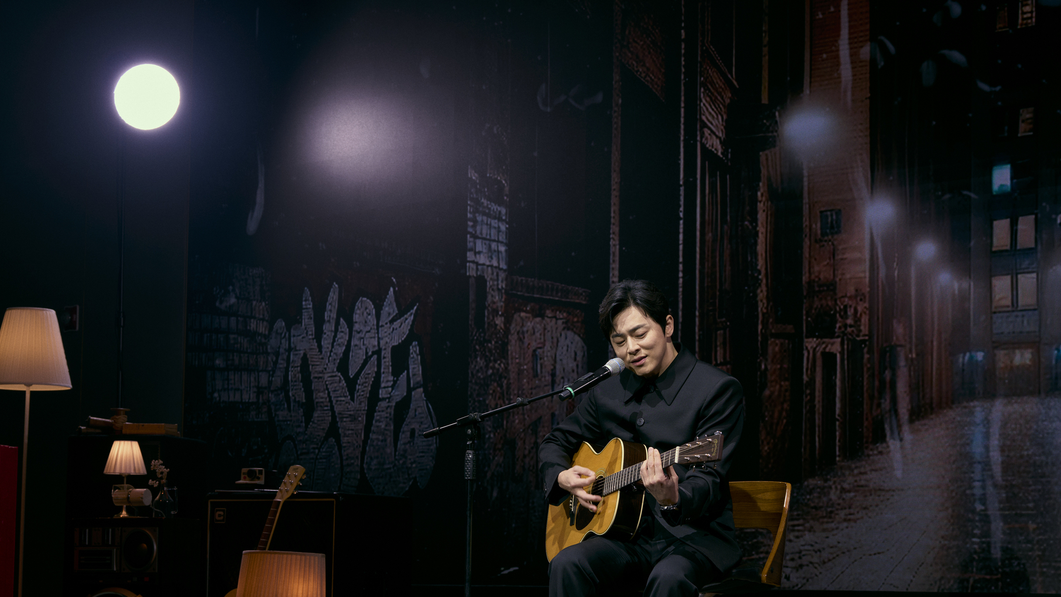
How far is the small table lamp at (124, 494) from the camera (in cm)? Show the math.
Endpoints: (111, 447), (129, 517)
Real size ≈ 27.3 cm
Size in the image = √((129 - 111)² + (517 - 447)²) = 72 px
Focal length ≈ 1120 px
Depth = focal length × real size / size in the image = 1120 × 27.3 / 72 = 424.7 cm
